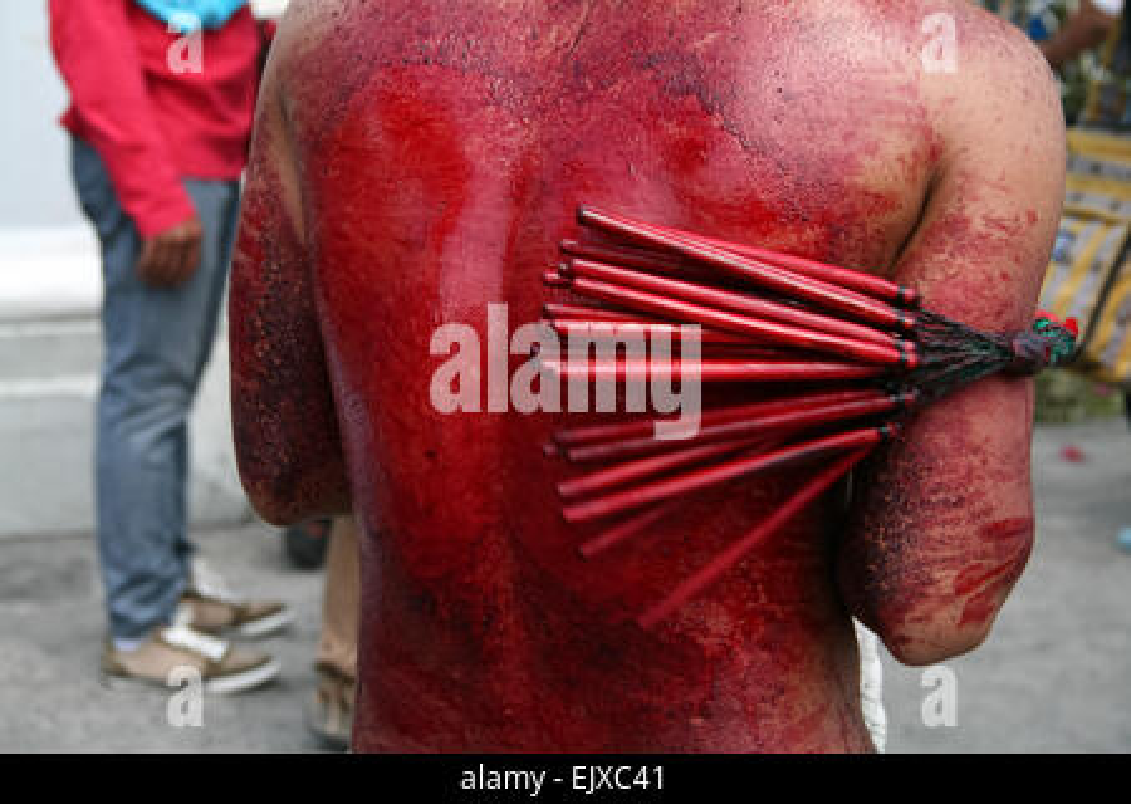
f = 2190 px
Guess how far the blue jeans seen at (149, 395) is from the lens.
356.6 centimetres.
